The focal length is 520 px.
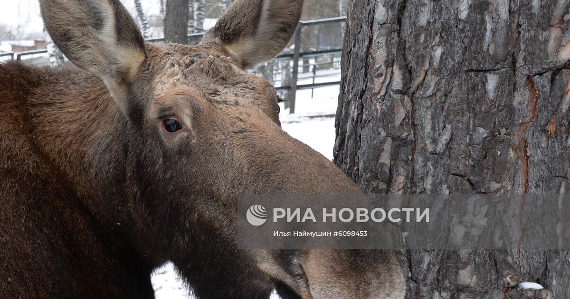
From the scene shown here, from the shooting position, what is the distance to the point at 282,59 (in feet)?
53.4

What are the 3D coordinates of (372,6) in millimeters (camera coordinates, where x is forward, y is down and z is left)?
(2898, -803, -489)

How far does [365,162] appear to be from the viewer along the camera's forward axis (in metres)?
3.04

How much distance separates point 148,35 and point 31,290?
16.7 meters

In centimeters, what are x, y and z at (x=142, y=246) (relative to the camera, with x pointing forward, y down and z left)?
(309, 58, 85)

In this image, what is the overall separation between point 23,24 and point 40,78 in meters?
14.2

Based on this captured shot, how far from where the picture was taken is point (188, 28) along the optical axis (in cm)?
1734

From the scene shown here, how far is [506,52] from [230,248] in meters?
1.67

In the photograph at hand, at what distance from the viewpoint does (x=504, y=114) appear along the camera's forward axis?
8.41 feet

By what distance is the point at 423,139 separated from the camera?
279 cm

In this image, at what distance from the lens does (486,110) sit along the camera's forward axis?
2600 millimetres

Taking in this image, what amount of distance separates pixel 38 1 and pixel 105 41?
40 cm

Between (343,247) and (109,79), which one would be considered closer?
(343,247)

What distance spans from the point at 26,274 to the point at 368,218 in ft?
5.78

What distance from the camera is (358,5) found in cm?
307

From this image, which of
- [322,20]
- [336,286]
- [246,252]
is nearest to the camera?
[336,286]

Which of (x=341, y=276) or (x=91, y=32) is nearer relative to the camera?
(x=341, y=276)

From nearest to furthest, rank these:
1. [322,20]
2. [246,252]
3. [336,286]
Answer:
[336,286]
[246,252]
[322,20]

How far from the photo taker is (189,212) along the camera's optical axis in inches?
108

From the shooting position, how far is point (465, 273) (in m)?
2.73

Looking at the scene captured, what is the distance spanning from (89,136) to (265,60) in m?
1.32

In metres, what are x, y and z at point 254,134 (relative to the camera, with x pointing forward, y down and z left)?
(2.52, -0.07, 0.15)

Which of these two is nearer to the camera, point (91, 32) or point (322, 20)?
point (91, 32)
